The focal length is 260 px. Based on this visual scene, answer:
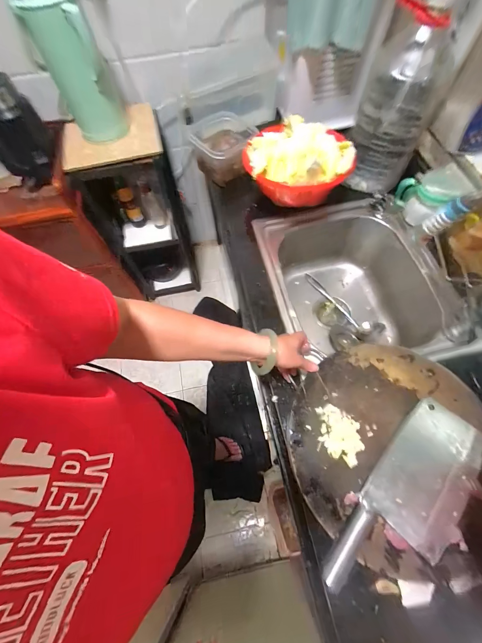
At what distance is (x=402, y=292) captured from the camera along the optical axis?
759 mm

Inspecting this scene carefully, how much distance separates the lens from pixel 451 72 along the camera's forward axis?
1.825 ft

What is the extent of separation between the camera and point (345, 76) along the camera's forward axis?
0.734m

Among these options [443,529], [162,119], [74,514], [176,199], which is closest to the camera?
[74,514]

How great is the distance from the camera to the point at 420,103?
52.6cm

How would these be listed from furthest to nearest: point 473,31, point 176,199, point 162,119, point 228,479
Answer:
point 176,199 > point 228,479 > point 162,119 > point 473,31

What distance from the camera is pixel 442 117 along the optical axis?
61.3 centimetres

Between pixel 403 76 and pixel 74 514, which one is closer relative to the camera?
pixel 74 514

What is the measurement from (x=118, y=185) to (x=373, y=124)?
0.862 m

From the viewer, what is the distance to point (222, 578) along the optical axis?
0.934 meters

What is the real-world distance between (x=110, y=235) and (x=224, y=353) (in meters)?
1.009

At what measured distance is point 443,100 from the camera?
0.595 meters

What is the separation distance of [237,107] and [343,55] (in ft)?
1.056

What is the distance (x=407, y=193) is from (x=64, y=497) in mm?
802

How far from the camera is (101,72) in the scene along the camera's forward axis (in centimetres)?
71.2

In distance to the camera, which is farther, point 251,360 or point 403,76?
point 403,76

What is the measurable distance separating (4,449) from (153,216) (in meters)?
1.129

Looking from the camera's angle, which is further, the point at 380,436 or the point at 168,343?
the point at 380,436

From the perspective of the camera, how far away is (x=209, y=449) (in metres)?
1.180

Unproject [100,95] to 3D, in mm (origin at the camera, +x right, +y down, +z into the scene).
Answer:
(-405, -649, 754)

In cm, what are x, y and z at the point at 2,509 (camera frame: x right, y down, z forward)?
(-13.0, 10.2, 14.3)

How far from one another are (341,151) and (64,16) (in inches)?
28.14

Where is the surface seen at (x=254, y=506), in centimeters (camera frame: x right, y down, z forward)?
(5.7, 76.9, 109.3)
